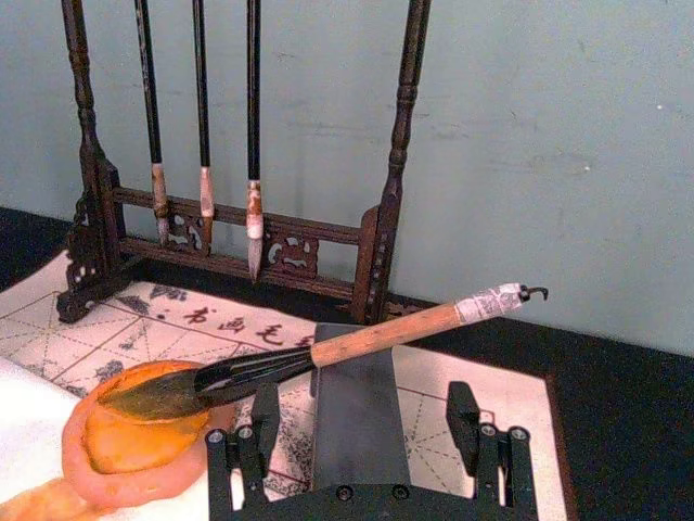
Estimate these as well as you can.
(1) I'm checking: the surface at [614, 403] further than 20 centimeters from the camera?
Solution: yes
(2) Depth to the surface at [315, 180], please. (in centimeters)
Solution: around 43.9 centimeters
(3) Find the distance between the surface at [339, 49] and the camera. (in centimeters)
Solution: around 38.0 centimeters
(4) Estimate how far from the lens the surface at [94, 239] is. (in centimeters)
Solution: around 36.7 centimeters
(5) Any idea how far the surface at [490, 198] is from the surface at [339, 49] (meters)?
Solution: around 0.191 meters
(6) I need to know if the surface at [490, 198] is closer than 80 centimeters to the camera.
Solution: yes
